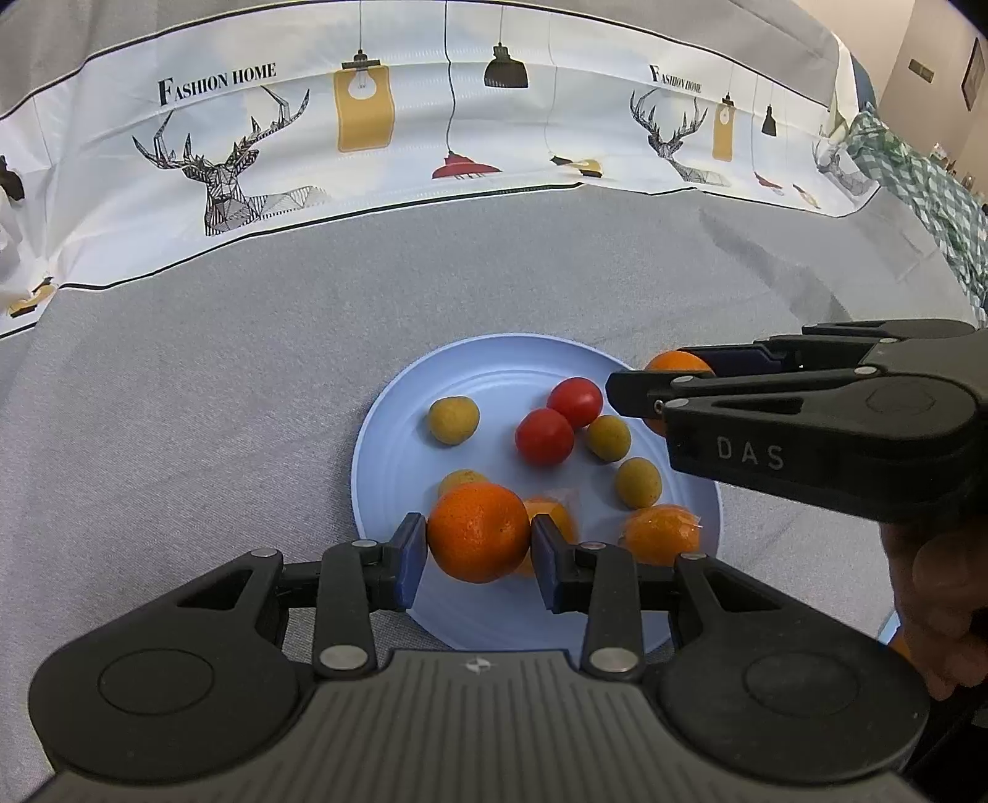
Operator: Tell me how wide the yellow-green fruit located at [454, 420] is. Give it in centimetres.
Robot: It measures about 3.0 cm.
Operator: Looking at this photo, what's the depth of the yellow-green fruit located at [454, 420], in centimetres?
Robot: Its depth is about 24.8 cm.
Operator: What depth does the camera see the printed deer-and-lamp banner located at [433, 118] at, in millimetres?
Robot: 440 mm, roughly.
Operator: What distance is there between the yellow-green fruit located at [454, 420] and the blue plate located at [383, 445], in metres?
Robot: Roughly 0.040 m.
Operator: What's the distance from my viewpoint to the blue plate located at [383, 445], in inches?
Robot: Roughly 9.4 in.
